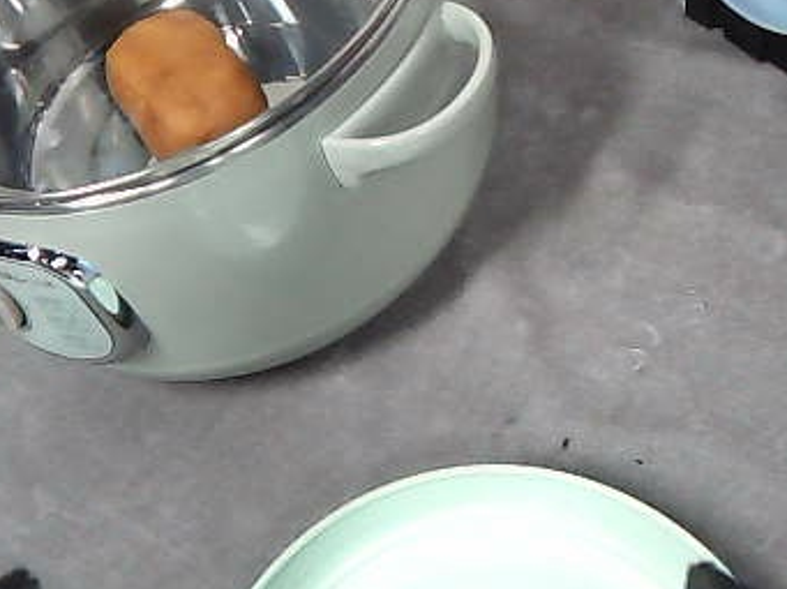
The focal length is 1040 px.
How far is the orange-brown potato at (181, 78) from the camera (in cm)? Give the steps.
Actual size ≈ 5.4 cm
Edges: (124, 117), (230, 46)
Size in the image = √((230 − 124)² + (117 − 46)²) = 128 px
Distance from the camera = focal length × actual size ÷ size in the image = 1040 × 5.4 ÷ 128 = 43.9 cm
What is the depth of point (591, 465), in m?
0.394
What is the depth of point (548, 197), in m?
0.464
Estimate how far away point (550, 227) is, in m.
0.455
